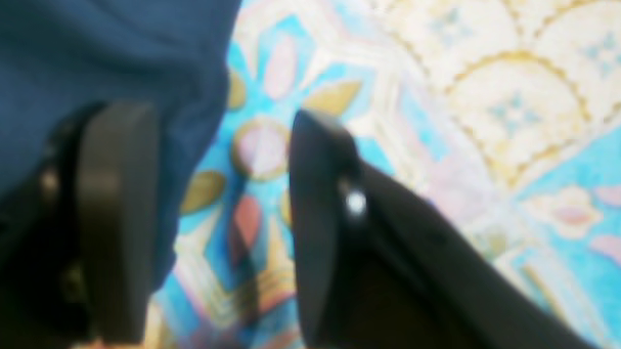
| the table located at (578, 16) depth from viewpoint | 164 mm |
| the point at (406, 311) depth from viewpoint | 78 mm |
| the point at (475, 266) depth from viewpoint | 77 mm |
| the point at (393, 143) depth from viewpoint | 154 mm |
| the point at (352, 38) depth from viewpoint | 161 mm |
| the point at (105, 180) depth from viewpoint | 80 mm |
